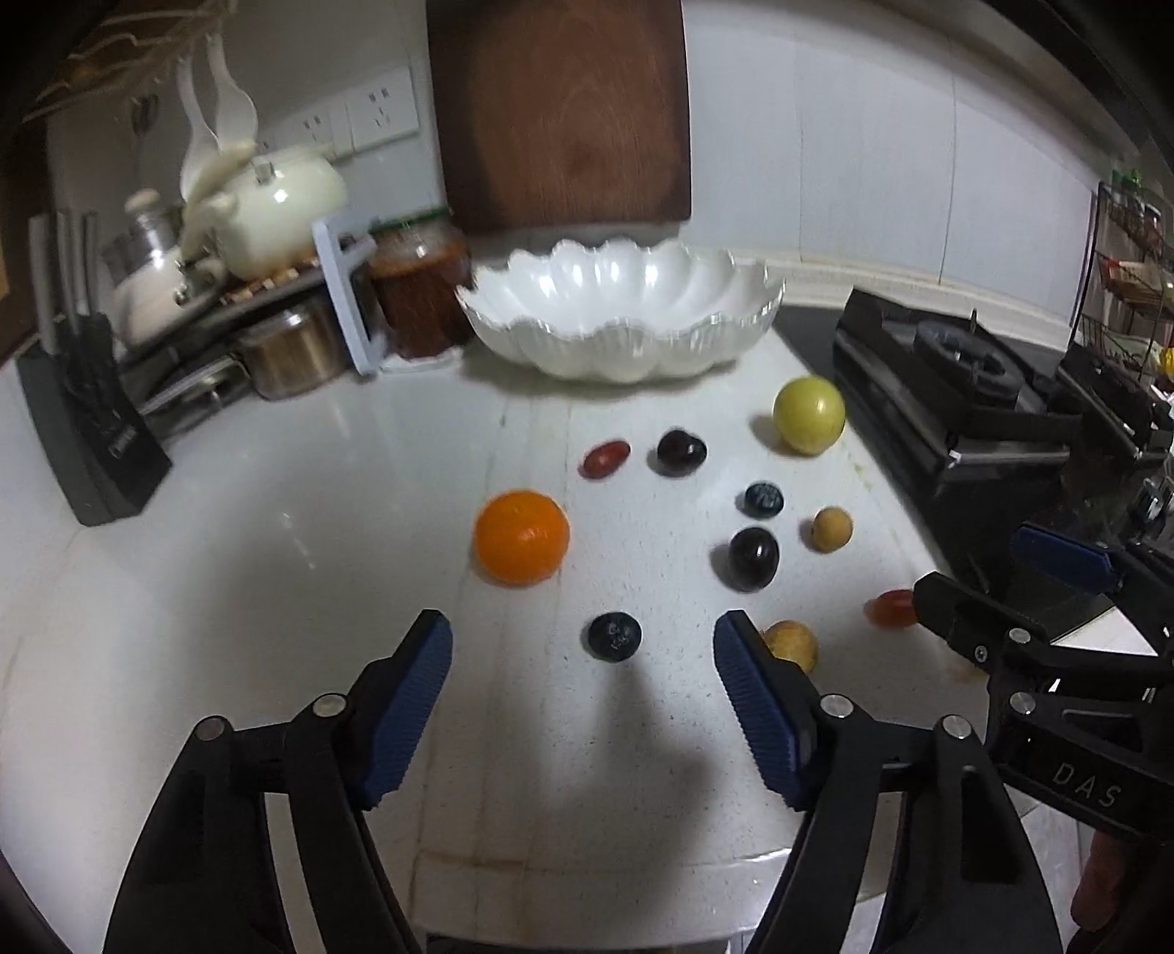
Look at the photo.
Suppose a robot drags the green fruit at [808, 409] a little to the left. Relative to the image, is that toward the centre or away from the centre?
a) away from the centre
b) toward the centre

b) toward the centre

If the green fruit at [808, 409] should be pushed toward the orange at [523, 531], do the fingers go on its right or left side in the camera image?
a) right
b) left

a) right

